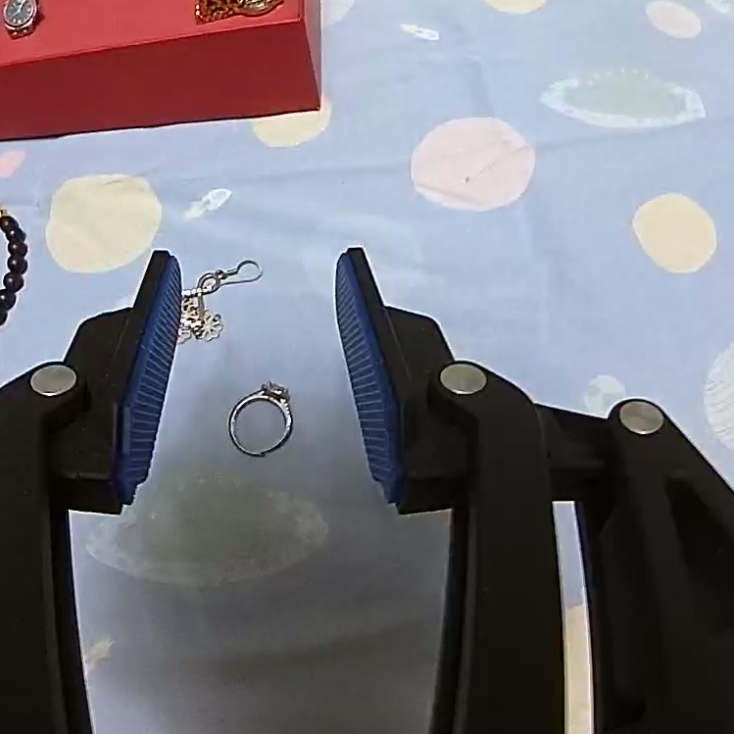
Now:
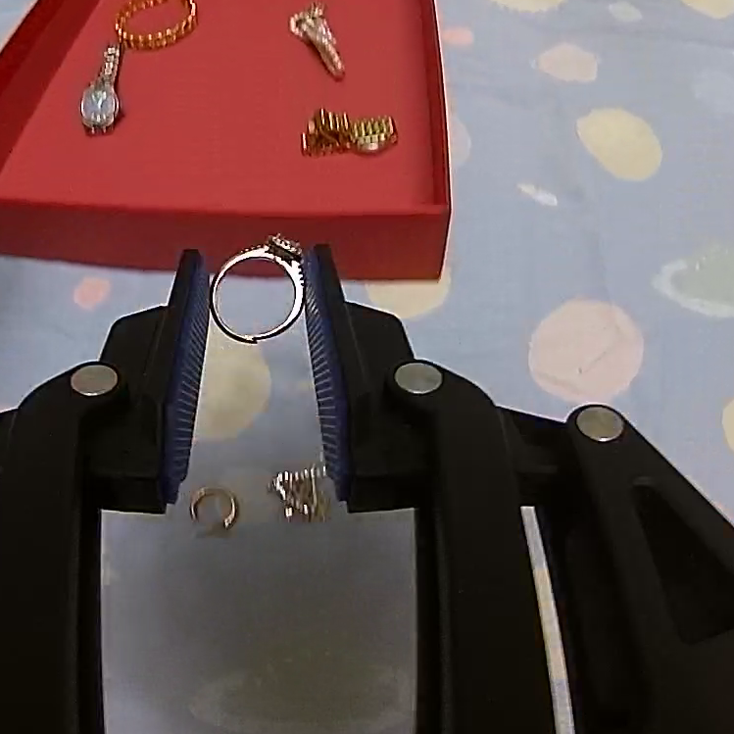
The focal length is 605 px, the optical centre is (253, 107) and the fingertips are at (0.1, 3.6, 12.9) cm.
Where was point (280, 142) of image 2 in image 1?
[178, 15]
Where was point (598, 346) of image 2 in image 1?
[484, 158]
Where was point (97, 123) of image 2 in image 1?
[19, 26]
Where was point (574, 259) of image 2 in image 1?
[457, 82]
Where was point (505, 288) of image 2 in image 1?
[385, 113]
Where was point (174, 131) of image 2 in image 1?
[86, 22]
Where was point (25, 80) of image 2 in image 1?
out of view
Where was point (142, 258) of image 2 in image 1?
[54, 125]
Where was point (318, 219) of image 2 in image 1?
[202, 63]
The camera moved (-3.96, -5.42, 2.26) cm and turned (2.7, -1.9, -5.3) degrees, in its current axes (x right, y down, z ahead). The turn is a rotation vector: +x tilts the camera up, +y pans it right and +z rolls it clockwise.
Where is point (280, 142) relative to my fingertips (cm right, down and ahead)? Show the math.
Same point in image 1: (178, 15)
Lens distortion: small
With the camera's turn undone = (178, 15) rotated by (-2.7, 1.9, 5.3) degrees = (206, 39)
Shift in y = 39 - 142 = -103 px
Pixels from centre = 39 - 107 = -68 px
Depth = (focal length × move down - pixels from centre × move ahead) / shift = (605 × (-5.42) - (-68) × 2.26) / (-103) = (-3279.1 - (-153.68)) / (-103) = -3125.42 / (-103) = 30.3 cm
Right of the camera = (x - centre x) × depth / focal length = (280 - 253) × 30.3 / 605 = 1.4 cm
Down from the camera = (y - centre y) × depth / focal length = (142 - 107) × 30.3 / 605 = 1.8 cm
Offset = (right, down, depth) - fingertips = (1.4, 1.8, 30.3) - (0.1, 3.6, 12.9) = (1.3, -1.8, 17.4) cm
Would the fingertips close on that exact spot? no
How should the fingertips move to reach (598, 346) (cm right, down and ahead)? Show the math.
Same point in image 1: (484, 158)
Lens distortion: too large to triangulate
Estimated depth ≈ 19.2 cm
Right of the camera ≈ 13.3 cm
Down from the camera ≈ 9.2 cm
Offset = (right, down, depth) - fingertips = (13.3, 9.2, 19.2) - (0.1, 3.6, 12.9) = (13.2, 5.6, 6.3) cm
Would the fingertips close on that exact spot? no
